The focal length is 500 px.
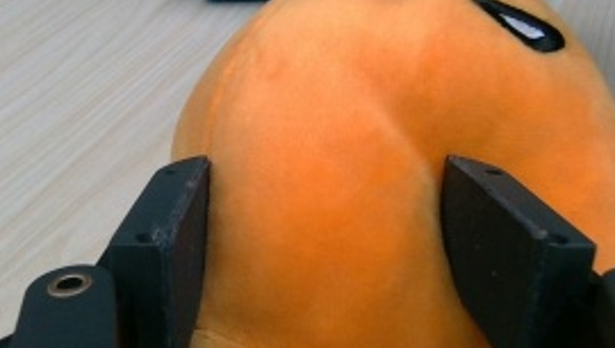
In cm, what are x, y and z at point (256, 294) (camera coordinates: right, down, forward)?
(-0.9, 2.1, 8.8)

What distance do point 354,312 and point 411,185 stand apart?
0.025m

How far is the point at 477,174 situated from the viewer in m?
0.088

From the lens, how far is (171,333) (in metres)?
0.070

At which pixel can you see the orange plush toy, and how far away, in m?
(415, 171), 0.093 m

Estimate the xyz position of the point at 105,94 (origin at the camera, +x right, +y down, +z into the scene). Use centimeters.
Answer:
(-11.4, -4.5, 27.3)

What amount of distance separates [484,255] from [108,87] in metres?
0.250

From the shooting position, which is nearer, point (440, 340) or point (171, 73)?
point (440, 340)

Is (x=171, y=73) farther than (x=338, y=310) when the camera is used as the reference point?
Yes

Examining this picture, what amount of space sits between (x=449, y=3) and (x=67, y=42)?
29.4 cm

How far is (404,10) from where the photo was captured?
0.097 metres

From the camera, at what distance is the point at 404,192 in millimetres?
91

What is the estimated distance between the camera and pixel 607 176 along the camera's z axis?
9.5 centimetres

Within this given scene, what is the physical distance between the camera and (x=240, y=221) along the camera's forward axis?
91 millimetres

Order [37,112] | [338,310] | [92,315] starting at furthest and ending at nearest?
[37,112], [338,310], [92,315]

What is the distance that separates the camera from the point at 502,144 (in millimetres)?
95

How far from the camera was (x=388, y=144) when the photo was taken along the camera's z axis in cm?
9.2

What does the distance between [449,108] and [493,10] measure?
0.024 m
